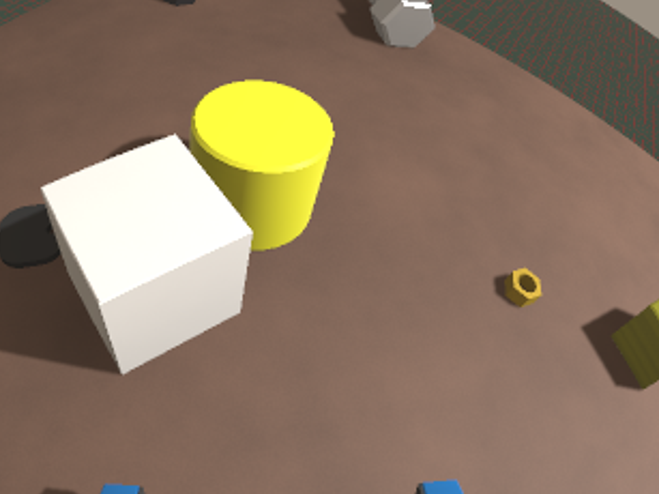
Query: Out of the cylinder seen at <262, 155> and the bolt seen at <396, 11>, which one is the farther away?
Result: The bolt
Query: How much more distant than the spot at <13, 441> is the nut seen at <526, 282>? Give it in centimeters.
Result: 7.5 centimeters
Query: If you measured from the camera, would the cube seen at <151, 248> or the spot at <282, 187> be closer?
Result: The cube seen at <151, 248>
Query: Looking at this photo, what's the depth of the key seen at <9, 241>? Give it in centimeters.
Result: 15.3 centimeters
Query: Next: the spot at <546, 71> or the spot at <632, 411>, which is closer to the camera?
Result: The spot at <632, 411>
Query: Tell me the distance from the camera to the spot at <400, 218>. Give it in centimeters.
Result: 20.3 centimeters
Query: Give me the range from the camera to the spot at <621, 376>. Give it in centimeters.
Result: 18.2 centimeters
